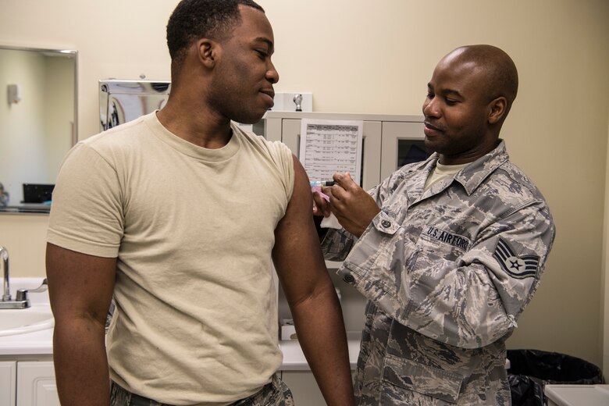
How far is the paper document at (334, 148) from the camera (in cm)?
229.5
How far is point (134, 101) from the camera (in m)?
2.492
